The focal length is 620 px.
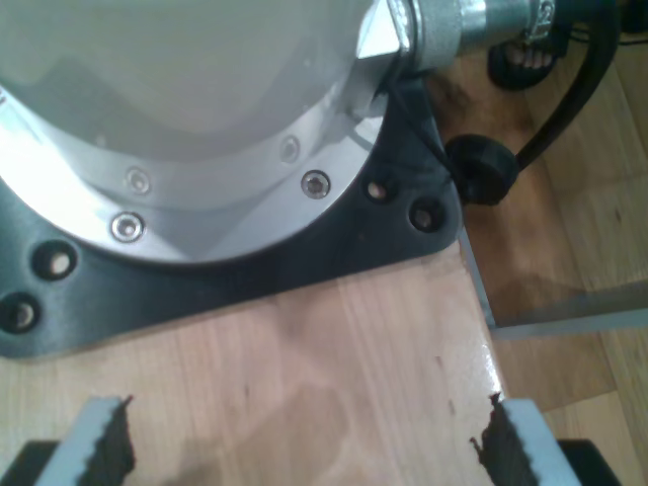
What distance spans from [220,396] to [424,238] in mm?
83

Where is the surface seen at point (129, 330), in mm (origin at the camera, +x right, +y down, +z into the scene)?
(-58, 25, 185)

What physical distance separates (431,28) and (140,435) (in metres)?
0.14

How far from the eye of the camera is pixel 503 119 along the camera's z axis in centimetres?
118.8

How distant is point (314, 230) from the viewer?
199mm

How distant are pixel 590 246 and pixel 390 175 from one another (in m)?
1.07

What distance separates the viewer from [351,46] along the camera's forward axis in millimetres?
134

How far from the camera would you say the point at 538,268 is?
1149 mm

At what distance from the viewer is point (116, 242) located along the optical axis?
0.580 feet

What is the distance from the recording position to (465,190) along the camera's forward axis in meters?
0.21

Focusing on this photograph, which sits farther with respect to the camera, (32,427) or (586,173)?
(586,173)

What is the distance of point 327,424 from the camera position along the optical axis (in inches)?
7.57

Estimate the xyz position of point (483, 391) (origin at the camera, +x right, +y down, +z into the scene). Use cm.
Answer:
(5.1, 4.7, 20.1)

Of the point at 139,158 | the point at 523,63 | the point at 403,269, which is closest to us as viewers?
the point at 139,158

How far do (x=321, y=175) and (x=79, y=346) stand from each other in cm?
8.7

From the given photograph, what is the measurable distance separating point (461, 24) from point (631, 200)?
45.60 inches

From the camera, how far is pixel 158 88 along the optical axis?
0.11 meters

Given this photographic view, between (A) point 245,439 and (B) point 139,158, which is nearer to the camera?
(B) point 139,158

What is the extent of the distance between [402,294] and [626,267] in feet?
3.64

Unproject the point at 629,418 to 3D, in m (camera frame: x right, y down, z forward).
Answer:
(0.545, 0.307, 1.117)

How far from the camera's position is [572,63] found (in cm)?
122.6

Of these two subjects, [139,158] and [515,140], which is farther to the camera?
[515,140]

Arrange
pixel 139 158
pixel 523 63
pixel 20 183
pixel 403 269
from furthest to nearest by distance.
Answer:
pixel 523 63 > pixel 403 269 > pixel 20 183 > pixel 139 158
